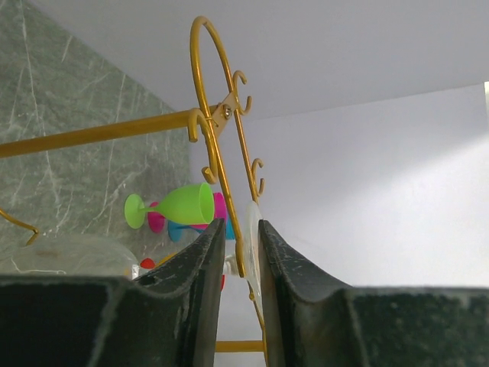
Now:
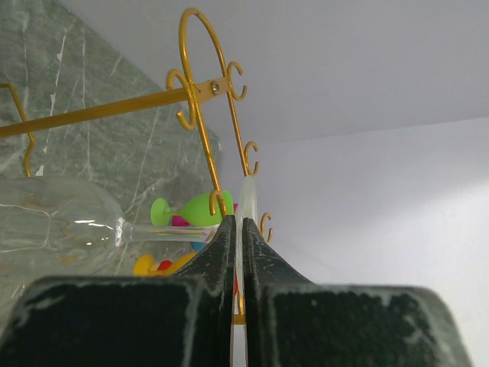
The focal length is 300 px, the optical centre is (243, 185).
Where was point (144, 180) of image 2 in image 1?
[114, 177]
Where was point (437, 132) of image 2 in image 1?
[406, 106]
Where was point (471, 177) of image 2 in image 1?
[437, 149]
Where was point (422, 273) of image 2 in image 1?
[394, 243]
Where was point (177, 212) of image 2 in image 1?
[153, 208]
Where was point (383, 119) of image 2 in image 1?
[356, 94]
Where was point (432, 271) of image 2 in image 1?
[403, 240]
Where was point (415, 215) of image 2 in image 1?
[387, 188]
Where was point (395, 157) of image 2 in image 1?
[367, 132]
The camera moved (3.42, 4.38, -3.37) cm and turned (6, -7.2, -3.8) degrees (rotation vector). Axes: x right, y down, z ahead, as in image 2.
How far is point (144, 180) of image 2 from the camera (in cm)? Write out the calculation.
Same point in image 1: (114, 177)
Lens distortion: small
With the camera's turn undone = (114, 177) rotated by (-6, 7.2, 3.8) degrees = (156, 201)
Disparity in y = 201 - 180 = 21 px
Pixels from centre = 201 - 185 = 16 px
Depth = (focal length * move down - pixels from centre * move ahead) / disparity = (300 * 4.38 - 16 * (-3.37)) / 21 = (1314 - (-53.92)) / 21 = 1367.92 / 21 = 65.1 cm
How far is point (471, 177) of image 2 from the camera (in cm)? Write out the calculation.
Same point in image 1: (437, 149)
Lens distortion: small
With the camera's turn undone = (437, 149) rotated by (-6, 7.2, 3.8) degrees = (495, 194)
Disparity in x = 495 - 471 = 24 px
Pixels from centre = 495 - 243 = 252 px
Depth = (focal length * move right - pixels from centre * move ahead) / disparity = (300 * 3.42 - 252 * (-3.37)) / 24 = (1026 - (-849.24)) / 24 = 1875.24 / 24 = 78.1 cm
